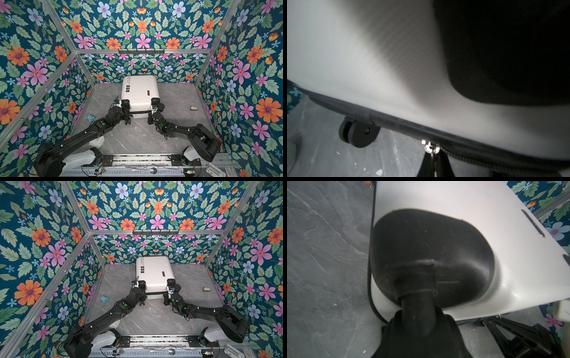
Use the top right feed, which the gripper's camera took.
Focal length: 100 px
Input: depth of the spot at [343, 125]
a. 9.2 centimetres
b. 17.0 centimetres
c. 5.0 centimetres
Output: b
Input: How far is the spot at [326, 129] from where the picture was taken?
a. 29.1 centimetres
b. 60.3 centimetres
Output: a
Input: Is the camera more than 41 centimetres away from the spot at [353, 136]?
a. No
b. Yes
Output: a
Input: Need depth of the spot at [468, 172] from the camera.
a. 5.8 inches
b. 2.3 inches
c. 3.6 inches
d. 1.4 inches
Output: a
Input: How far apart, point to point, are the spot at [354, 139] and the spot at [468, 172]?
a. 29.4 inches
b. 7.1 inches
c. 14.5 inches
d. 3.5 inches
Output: b
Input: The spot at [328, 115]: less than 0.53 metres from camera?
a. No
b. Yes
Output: b
